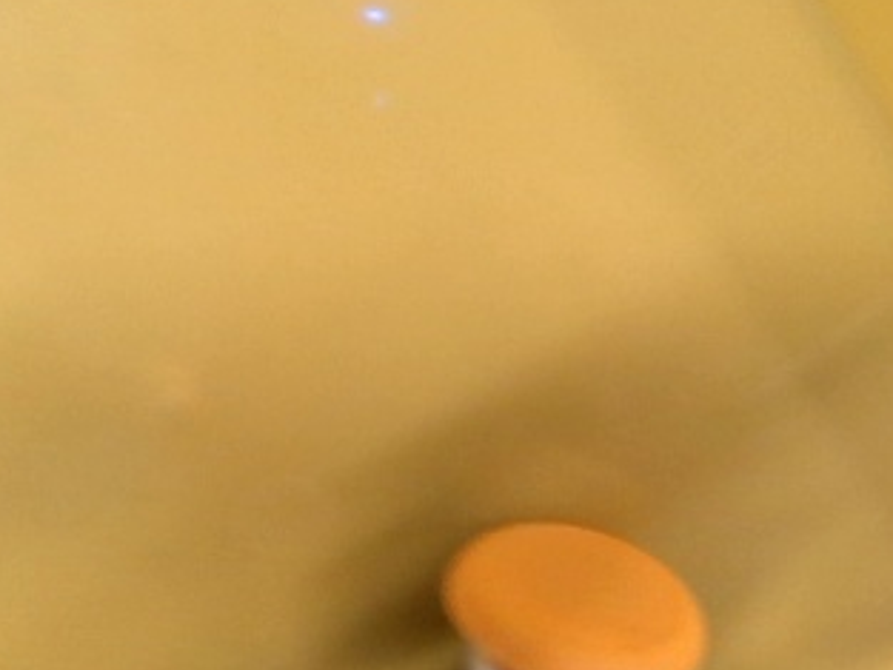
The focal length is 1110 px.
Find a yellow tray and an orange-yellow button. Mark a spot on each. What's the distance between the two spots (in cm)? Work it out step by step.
Yellow tray: pixel (281, 163), depth ≈ 16.0 cm
Orange-yellow button: pixel (566, 605), depth ≈ 16.3 cm
Gap across the image ≈ 7.7 cm
Depth gap = 16.3 − 16.0 = 0.3 cm
Distance = √(gap across the image² + depth gap²) = √(7.7² + 0.3²) = 7.7 cm
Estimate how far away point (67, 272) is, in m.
0.165
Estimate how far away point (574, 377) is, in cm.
17.4
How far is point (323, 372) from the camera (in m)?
0.173
